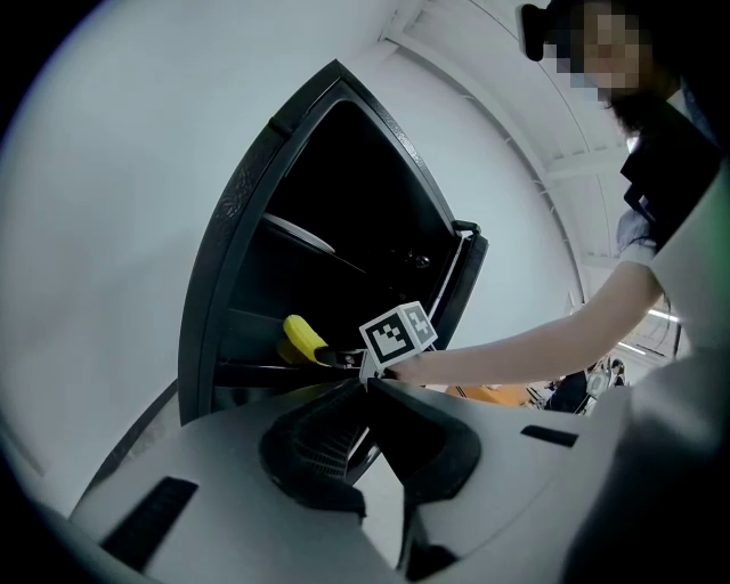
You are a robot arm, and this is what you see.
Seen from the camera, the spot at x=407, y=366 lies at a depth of 226 millimeters.
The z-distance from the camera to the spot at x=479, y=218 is 1106 millimeters.
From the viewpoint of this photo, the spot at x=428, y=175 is 219 millimeters away.
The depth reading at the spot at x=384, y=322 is 218 millimeters.
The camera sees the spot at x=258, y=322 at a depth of 403 millimeters.
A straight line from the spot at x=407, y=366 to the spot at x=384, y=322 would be 74 millimeters long.
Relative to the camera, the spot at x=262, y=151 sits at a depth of 96 millimeters.
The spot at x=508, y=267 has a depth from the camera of 1275 millimeters.
